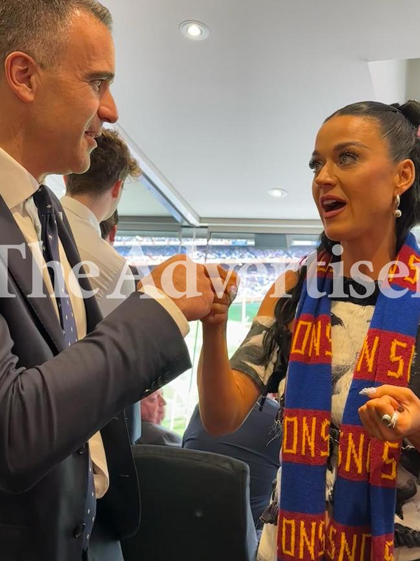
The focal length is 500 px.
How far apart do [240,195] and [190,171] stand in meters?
0.70

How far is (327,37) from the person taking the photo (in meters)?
1.98

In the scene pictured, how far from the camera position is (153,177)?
374cm

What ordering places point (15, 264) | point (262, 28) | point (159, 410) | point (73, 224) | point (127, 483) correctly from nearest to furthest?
point (15, 264)
point (127, 483)
point (73, 224)
point (262, 28)
point (159, 410)

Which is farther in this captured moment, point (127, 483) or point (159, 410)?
point (159, 410)

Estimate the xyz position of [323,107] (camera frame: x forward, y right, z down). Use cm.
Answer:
(259, 59, -90)

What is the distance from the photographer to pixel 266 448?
1.98 m

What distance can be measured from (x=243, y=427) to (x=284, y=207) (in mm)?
2823

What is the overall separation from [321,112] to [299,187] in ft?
4.12

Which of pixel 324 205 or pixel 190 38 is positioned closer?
pixel 324 205

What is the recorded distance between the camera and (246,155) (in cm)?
329

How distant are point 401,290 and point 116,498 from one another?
28.0 inches

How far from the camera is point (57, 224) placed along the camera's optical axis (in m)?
1.01

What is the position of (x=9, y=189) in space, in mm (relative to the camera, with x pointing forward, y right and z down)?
(792, -320, -144)

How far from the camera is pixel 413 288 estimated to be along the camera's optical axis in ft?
3.29

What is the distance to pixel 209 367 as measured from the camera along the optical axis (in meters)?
0.98

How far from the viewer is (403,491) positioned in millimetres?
891

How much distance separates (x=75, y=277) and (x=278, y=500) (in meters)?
0.62

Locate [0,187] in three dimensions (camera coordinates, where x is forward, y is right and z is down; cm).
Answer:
(78, -33, -14)

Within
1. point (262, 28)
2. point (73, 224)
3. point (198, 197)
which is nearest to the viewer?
point (73, 224)

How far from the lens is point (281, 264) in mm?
5254

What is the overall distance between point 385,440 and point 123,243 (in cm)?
470

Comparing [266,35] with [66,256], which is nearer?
[66,256]
